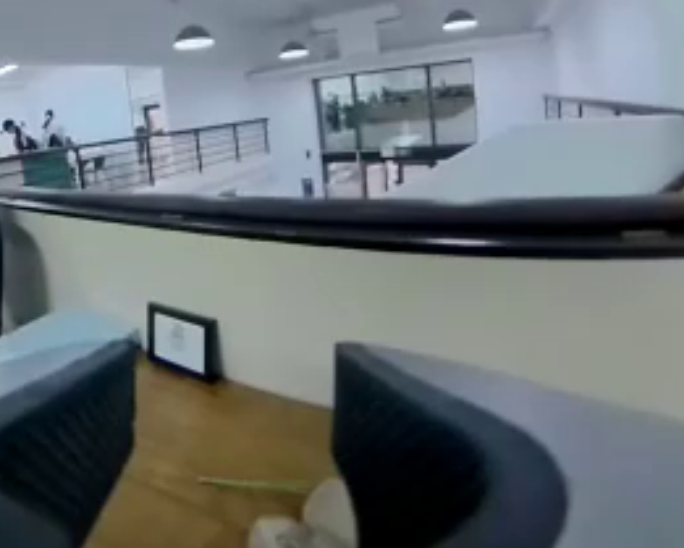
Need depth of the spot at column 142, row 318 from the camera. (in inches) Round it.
~29in
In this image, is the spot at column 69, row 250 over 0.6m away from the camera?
yes
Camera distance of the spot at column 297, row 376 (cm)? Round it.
~63cm
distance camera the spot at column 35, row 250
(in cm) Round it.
~83cm
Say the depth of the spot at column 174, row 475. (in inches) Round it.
~20in
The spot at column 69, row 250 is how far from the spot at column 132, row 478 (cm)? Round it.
~54cm
